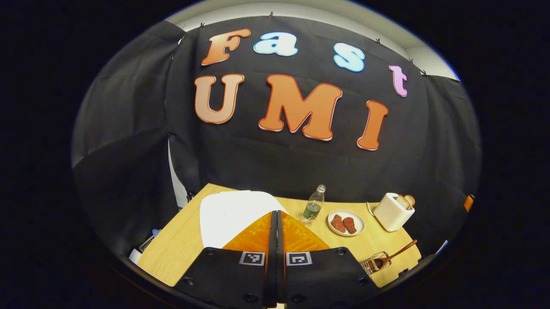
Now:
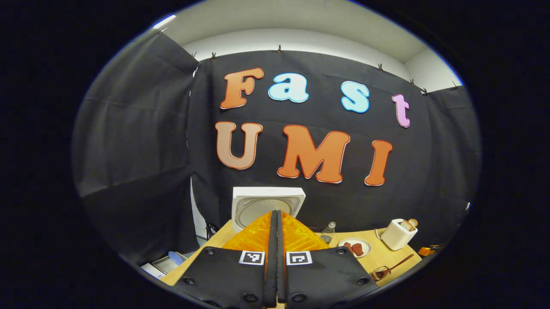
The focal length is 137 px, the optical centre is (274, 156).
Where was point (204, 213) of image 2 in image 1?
[183, 178]
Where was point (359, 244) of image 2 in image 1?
[351, 219]
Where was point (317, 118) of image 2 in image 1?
[306, 70]
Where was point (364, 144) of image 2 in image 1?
[357, 102]
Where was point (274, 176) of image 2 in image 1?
[256, 130]
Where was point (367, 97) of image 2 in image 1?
[362, 59]
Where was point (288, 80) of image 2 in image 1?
[277, 37]
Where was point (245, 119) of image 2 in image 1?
[226, 72]
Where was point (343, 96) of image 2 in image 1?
[336, 54]
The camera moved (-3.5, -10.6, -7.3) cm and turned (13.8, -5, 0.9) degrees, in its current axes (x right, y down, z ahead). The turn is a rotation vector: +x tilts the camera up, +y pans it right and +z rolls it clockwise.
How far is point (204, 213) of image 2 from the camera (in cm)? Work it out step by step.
Same point in image 1: (183, 178)
Lens distortion: too large to triangulate
Depth by eye: about 89.0 cm
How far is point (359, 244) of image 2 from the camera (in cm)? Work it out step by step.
Same point in image 1: (351, 219)
Lens distortion: too large to triangulate
Depth by eye: about 49.5 cm
